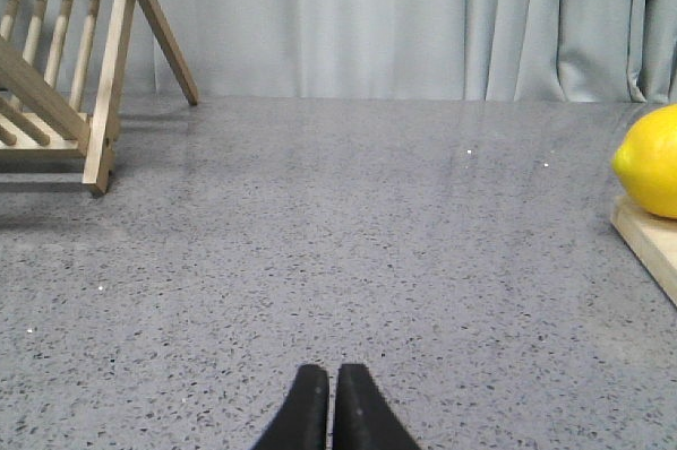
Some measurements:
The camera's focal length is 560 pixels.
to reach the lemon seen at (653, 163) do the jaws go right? yes
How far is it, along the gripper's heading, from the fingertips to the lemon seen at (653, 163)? 19.2 cm
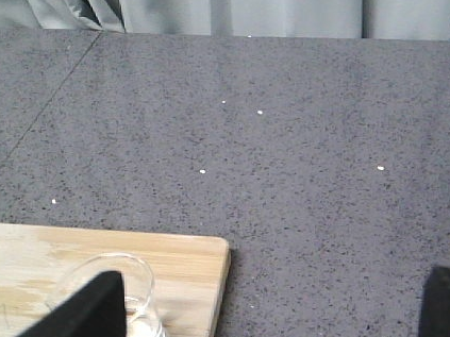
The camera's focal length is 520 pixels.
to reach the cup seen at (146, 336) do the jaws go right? no
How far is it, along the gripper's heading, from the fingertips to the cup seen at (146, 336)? 13.4 cm
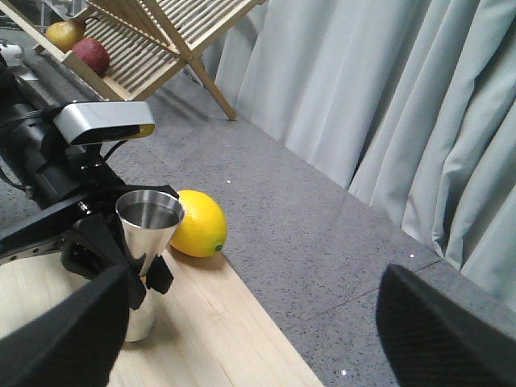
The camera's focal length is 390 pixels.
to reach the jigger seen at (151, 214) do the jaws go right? no
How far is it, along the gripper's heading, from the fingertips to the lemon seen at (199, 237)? 25.7 cm
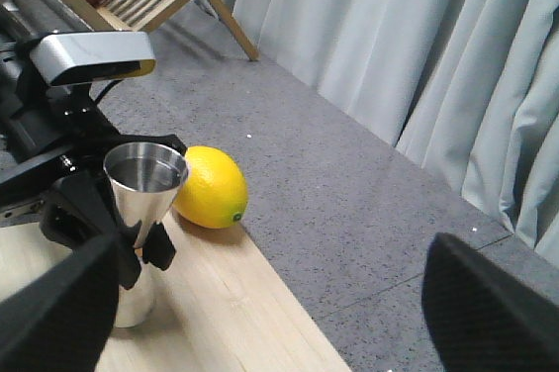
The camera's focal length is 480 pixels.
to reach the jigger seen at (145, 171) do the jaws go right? no
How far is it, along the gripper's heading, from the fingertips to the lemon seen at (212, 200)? 25.8 cm
